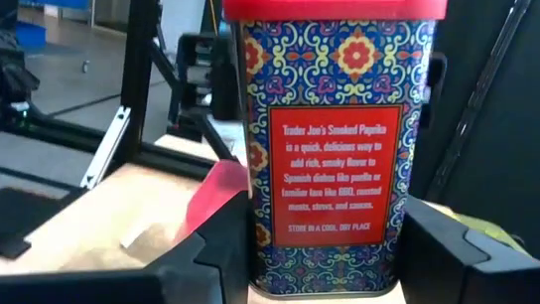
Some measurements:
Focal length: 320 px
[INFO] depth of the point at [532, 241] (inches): 48.5
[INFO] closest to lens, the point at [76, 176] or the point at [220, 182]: point at [220, 182]
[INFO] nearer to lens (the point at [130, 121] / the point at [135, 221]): point at [135, 221]
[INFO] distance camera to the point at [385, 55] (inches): 2.6
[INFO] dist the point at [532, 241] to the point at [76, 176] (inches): 96.6
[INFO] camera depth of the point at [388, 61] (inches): 2.6
